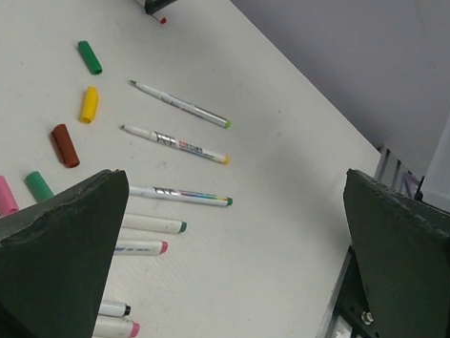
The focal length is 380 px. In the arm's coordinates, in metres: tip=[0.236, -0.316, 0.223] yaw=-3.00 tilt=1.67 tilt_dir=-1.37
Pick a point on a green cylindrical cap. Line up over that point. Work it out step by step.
Green cylindrical cap: at (90, 57)
Going straight down, the gripper lands at: (84, 327)
Offset right in the image ≈ -0.079 m
Offset up in the image ≈ 0.257 m
Image right, in the arm's axes = (cos(yaw), sin(yaw)) = (cos(-3.00), sin(-3.00)) = (-0.990, -0.141)
Image up, in the arm's axes = (-sin(yaw), cos(yaw)) = (0.141, -0.990)
Move = offset right * image right + offset up * image up = -0.079 * (-0.990, -0.141) + 0.257 * (0.141, -0.990) = (0.114, -0.243) m
Target = tip + move = (0.236, -0.316) + (0.114, -0.243) = (0.350, -0.559) m
Length of the move = sqrt(0.114^2 + (-0.243)^2) = 0.268 m
Lined up before moving (within 0.02 m)? 0.268 >= 0.02, so no
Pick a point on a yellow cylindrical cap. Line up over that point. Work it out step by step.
Yellow cylindrical cap: at (92, 96)
Going straight down, the gripper lands at: (84, 327)
Offset right in the image ≈ -0.059 m (measured in the arm's xy plane; from this camera angle, the point appears right of the landing spot)
Offset up in the image ≈ 0.201 m
Image right, in the arm's axes = (cos(yaw), sin(yaw)) = (cos(-3.00), sin(-3.00)) = (-0.990, -0.141)
Image up, in the arm's axes = (-sin(yaw), cos(yaw)) = (0.141, -0.990)
Move = offset right * image right + offset up * image up = -0.059 * (-0.990, -0.141) + 0.201 * (0.141, -0.990) = (0.087, -0.191) m
Target = tip + move = (0.236, -0.316) + (0.087, -0.191) = (0.323, -0.507) m
Length of the move = sqrt(0.087^2 + (-0.191)^2) = 0.210 m
Lined up before moving (within 0.02 m)? 0.210 >= 0.02, so no
